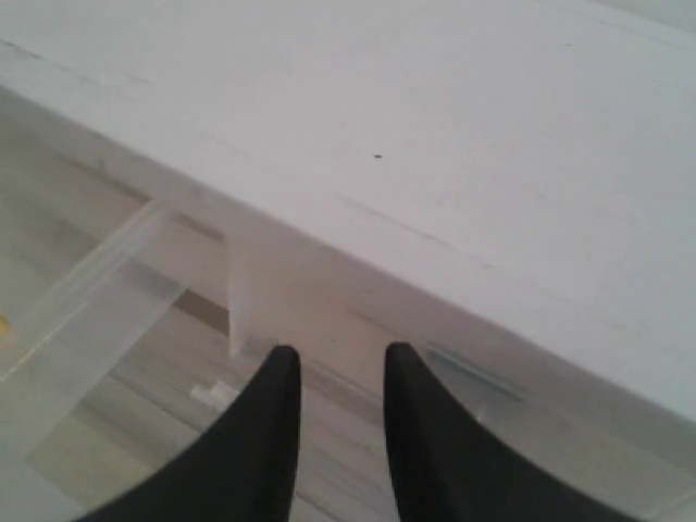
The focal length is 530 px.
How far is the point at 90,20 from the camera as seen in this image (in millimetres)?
208

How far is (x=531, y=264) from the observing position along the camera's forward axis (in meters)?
0.158

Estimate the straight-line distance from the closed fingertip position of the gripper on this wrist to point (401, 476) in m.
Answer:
0.027

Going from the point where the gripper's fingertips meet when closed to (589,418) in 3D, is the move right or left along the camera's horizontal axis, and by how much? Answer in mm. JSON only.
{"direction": "right", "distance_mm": 60}

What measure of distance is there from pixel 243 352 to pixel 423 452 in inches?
5.68

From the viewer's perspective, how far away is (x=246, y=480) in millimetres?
68

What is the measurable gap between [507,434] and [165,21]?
19.9cm

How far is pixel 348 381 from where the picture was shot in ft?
0.642

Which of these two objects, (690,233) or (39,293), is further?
(39,293)

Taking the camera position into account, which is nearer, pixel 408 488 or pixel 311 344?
pixel 408 488

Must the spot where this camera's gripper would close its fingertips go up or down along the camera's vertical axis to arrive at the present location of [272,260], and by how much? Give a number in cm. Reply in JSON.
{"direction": "up", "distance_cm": 2.5}

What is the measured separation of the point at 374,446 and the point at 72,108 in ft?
0.520

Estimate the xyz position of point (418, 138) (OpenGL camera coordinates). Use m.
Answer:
(0.026, 0.036, -0.191)

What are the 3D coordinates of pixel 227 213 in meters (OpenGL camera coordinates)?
(-0.034, 0.007, -0.153)

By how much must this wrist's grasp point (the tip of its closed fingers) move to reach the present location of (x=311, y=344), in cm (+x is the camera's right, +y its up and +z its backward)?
(-1.2, -0.6, -7.3)

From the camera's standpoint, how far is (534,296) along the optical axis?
0.140 m

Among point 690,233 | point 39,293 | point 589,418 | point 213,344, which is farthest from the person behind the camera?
point 39,293

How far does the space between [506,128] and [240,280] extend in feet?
0.373

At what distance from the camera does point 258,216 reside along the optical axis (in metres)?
0.149

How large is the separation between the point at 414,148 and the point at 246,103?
61 millimetres

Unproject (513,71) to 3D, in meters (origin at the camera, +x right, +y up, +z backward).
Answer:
(0.074, 0.073, -0.236)

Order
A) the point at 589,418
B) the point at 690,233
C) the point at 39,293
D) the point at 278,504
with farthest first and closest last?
the point at 39,293 > the point at 690,233 > the point at 589,418 > the point at 278,504

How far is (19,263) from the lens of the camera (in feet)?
0.924

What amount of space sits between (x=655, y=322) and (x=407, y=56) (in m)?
0.142

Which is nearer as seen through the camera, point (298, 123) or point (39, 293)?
point (298, 123)

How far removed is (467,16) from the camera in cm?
26.4

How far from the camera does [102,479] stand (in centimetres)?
30.8
